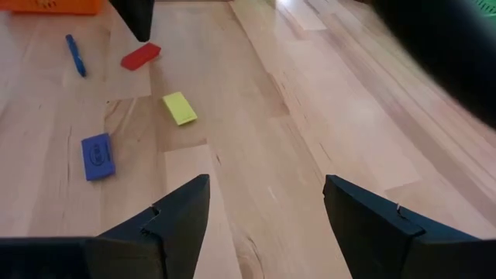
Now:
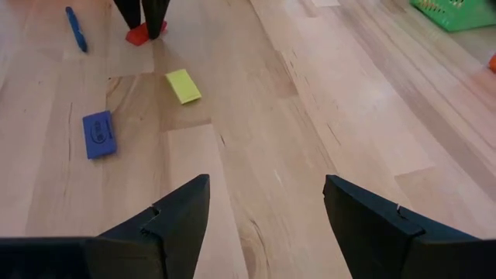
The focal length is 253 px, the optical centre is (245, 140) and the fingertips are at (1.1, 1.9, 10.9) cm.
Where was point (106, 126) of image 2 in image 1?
[105, 148]
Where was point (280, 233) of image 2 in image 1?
[276, 249]
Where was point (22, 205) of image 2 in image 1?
[21, 227]
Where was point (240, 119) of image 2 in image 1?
[235, 139]
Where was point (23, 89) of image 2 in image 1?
[24, 113]
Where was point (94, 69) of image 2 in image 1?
[92, 93]
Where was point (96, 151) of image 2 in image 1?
[95, 173]
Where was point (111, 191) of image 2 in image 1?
[109, 213]
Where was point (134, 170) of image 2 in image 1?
[132, 191]
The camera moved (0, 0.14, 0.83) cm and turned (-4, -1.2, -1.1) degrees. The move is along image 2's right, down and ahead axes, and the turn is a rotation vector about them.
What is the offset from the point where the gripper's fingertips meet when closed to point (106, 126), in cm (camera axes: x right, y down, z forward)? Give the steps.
Match in image 1: (105, 148)
Lens distortion: small
Without the rotation = (105, 148) rotated by (4, 1.2, 1.1) degrees = (112, 128)
Shift in x = 112 - 106 = 6 px, too small to triangulate
Depth ≈ 21.1 cm
Right of the camera = (x - centre x) * depth / focal length = (106 - 245) * 21.1 / 253 = -11.6 cm
Down from the camera = (y - centre y) * depth / focal length = (126 - 140) * 21.1 / 253 = -1.2 cm
Offset = (right, down, depth) - fingertips = (-11.6, -1.2, 21.1) - (1.1, 1.9, 10.9) = (-12.7, -3.1, 10.2) cm
Would closing now pinch that exact spot? no
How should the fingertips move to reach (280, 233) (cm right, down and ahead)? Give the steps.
Match in image 1: (276, 249)
Lens distortion: small
Without the rotation = (276, 249) rotated by (4, 1.2, 1.1) degrees = (279, 229)
Shift in y = 229 - 233 = -4 px, too small to triangulate
Depth ≈ 17.9 cm
Right of the camera = (x - centre x) * depth / focal length = (280 - 245) * 17.9 / 253 = 2.5 cm
Down from the camera = (y - centre y) * depth / focal length = (233 - 140) * 17.9 / 253 = 6.6 cm
Offset = (right, down, depth) - fingertips = (2.5, 6.6, 17.9) - (1.1, 1.9, 10.9) = (1.4, 4.7, 7.0) cm
Would closing now pinch that exact spot? no
